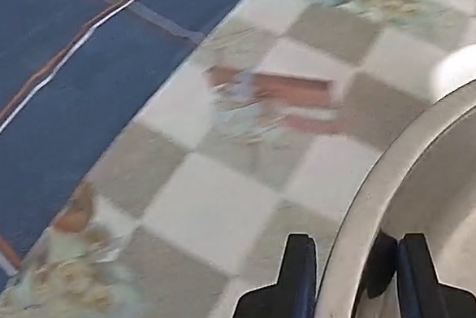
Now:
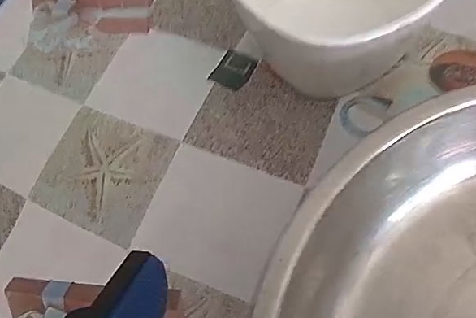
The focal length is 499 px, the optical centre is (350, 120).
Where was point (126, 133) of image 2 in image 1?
[328, 227]
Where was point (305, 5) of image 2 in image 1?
hidden
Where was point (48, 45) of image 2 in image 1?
[235, 128]
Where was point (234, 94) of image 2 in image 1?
hidden
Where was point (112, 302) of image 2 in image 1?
on the gripper
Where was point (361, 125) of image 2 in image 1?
out of view
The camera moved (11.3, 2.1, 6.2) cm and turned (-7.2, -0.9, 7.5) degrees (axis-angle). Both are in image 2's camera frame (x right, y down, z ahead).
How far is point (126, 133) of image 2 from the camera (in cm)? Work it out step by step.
Same point in image 1: (328, 227)
Lens distortion: too large to triangulate
Depth ≈ 23.9 cm
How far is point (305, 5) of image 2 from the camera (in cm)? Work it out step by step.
Same point in image 1: hidden, so can't triangulate
Depth ≈ 29.3 cm
